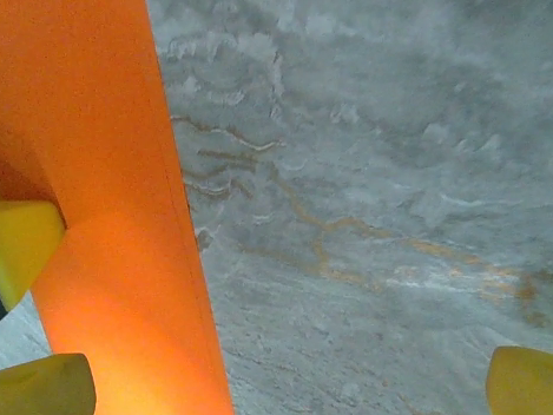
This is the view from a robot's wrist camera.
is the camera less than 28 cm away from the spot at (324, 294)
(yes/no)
yes
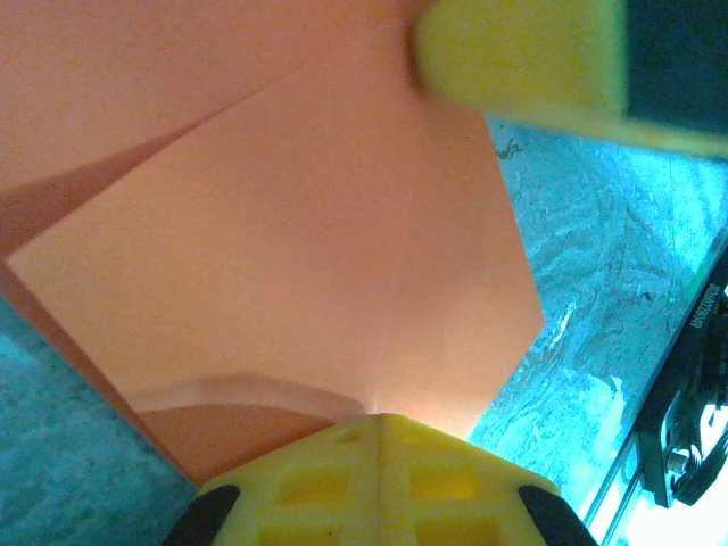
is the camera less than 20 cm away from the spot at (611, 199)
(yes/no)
yes
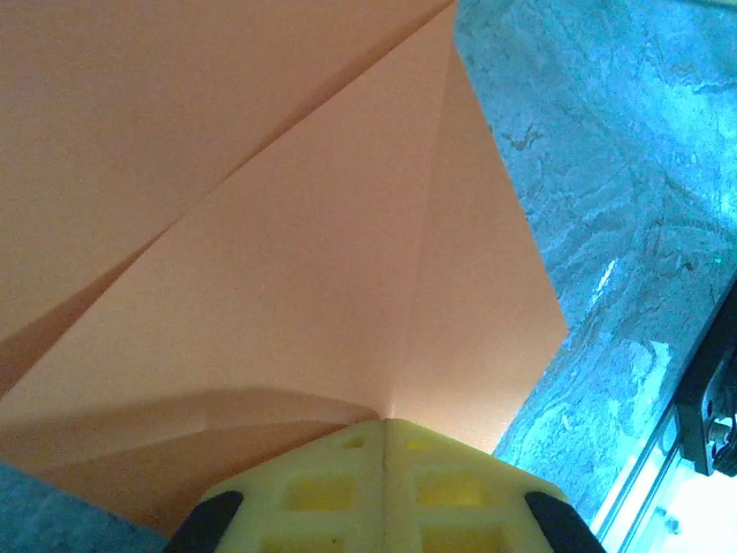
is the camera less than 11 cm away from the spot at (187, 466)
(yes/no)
yes
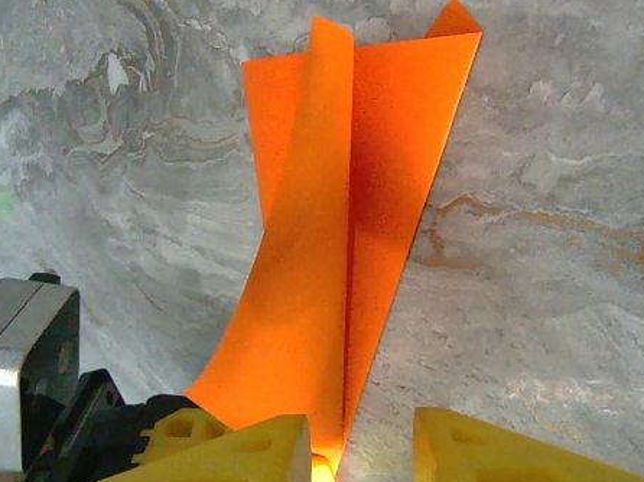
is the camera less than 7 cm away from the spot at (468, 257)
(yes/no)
no
